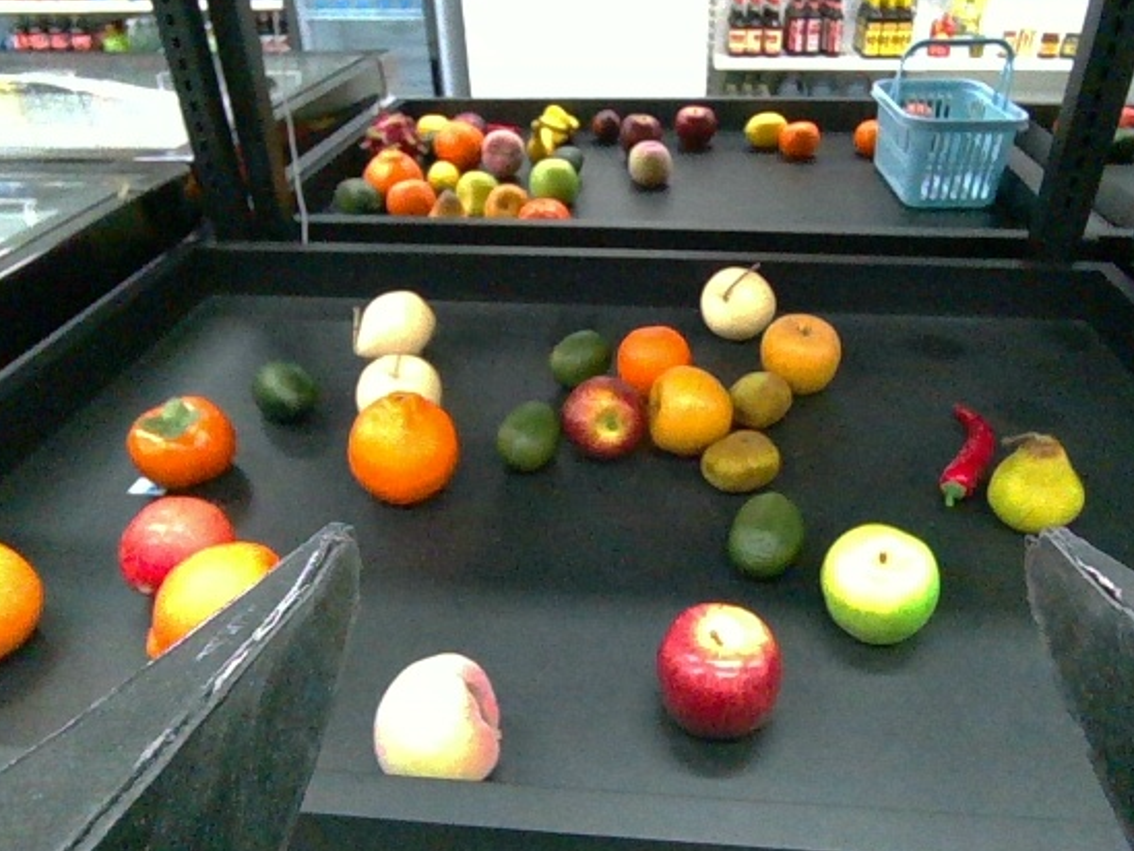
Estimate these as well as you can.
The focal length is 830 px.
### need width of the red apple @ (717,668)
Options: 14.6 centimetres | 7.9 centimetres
7.9 centimetres

